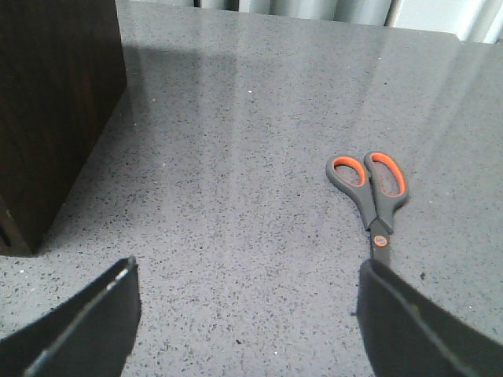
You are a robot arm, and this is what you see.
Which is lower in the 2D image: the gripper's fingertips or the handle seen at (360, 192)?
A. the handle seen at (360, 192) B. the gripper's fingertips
B
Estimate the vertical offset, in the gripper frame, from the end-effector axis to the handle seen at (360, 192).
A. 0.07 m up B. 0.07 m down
B
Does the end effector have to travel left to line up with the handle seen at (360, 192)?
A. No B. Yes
A
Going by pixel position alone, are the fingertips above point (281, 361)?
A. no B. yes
B
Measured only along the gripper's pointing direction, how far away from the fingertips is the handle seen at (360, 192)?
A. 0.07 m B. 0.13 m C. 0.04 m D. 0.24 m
D
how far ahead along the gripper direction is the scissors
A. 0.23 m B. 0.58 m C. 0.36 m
A
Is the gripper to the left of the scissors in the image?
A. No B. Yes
B
